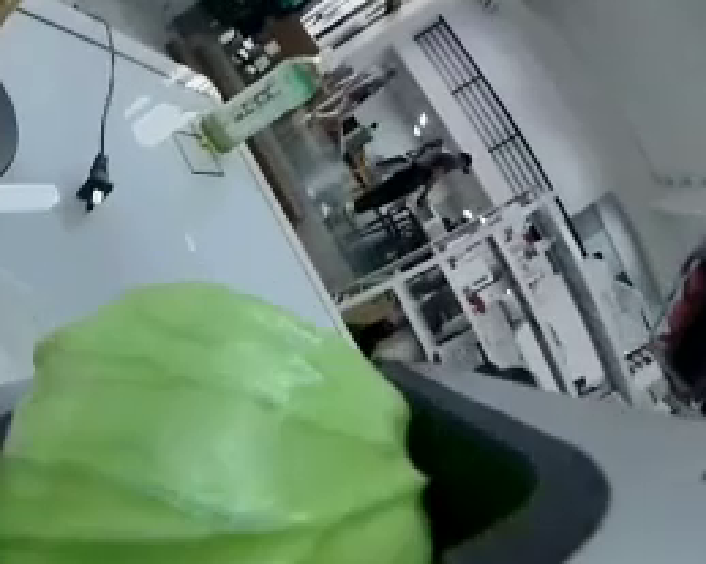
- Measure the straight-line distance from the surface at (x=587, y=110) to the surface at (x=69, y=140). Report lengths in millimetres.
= 3922
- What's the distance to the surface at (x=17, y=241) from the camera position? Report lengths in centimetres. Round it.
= 19
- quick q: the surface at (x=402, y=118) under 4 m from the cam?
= nope
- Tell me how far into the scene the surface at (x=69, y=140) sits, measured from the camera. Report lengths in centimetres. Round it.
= 26
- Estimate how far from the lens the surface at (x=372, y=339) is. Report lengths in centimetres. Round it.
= 320
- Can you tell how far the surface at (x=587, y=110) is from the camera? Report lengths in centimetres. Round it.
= 323
